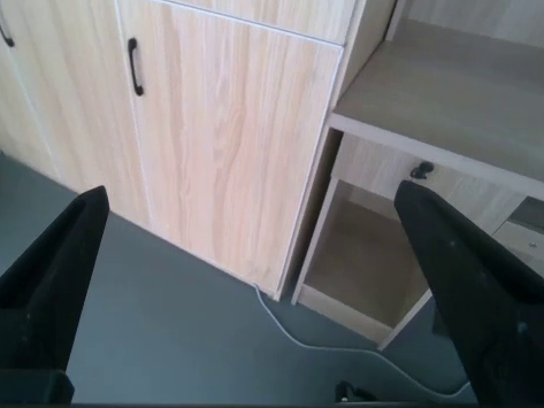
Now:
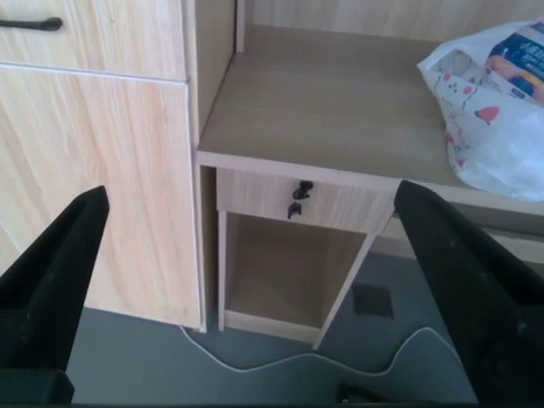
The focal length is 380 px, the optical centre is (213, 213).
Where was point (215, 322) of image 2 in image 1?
[290, 293]
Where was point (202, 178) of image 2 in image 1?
[327, 141]
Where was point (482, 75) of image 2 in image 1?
out of view
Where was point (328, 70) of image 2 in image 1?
[476, 71]
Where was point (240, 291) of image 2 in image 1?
[322, 272]
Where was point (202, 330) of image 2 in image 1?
[276, 297]
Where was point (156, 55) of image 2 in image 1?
[325, 17]
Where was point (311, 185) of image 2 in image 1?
[431, 167]
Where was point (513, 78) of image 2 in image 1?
out of view
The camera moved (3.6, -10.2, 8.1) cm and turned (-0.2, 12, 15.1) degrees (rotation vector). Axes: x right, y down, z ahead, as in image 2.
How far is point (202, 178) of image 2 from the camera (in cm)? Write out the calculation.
Match in image 1: (327, 141)
Lens distortion: small
Without the rotation = (327, 141) rotated by (0.2, -12, -15.1) degrees = (223, 126)
Shift in y = 126 − 178 = -52 px
Pixels from centre = 126 − 213 = -87 px
Depth = (focal length × move down − pixels from centre × move ahead) / shift = (380 × (-10.2) − (-87) × 8.1) / (-52) = (-3876 − (-704.7)) / (-52) = -3171.3 / (-52) = 61.0 cm
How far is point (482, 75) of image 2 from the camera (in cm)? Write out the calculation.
Match in image 1: out of view, so can't triangulate
Estimated depth ≈ 52.4 cm
